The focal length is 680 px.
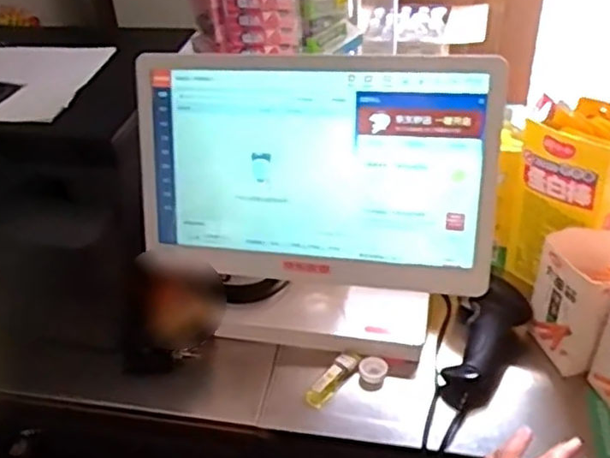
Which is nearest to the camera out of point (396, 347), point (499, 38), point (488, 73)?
point (488, 73)

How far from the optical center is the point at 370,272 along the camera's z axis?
69.6cm

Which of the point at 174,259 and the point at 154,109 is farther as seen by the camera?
the point at 174,259

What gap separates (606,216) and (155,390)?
21.47 inches

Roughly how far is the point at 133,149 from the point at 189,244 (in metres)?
0.11

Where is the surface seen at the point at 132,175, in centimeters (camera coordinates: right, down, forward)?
(-18.4, -5.7, 71.8)

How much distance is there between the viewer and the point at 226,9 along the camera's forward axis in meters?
0.70

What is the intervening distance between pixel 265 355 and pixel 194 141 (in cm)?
27.0

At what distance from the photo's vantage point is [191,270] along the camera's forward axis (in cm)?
75.2

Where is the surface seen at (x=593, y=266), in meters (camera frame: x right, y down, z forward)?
(0.325, 0.043, 0.789)

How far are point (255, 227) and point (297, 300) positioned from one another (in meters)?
0.14

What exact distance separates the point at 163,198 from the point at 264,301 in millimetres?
178

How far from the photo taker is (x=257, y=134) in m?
0.66

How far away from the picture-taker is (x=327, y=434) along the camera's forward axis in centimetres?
70.8

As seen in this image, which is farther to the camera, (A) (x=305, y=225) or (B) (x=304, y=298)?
(B) (x=304, y=298)

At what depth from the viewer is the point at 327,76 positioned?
639 millimetres

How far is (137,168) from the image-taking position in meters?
0.71

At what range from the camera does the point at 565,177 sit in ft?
2.40

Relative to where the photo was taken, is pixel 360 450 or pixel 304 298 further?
pixel 304 298

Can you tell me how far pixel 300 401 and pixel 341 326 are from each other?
0.10 meters

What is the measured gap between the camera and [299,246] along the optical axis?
27.51 inches

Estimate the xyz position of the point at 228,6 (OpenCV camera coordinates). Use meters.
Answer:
(-0.079, -0.229, 0.701)

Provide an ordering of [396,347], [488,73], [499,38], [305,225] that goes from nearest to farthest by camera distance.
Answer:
1. [488,73]
2. [305,225]
3. [396,347]
4. [499,38]
